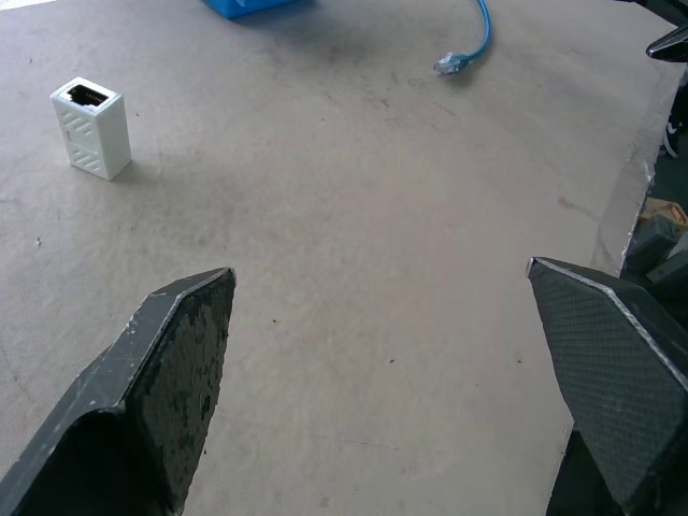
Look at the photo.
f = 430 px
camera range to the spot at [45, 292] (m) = 0.152
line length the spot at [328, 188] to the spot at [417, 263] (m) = 0.060
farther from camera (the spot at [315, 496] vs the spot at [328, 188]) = spot at [328, 188]
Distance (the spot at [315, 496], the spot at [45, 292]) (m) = 0.119
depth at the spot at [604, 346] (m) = 0.071
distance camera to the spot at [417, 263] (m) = 0.203
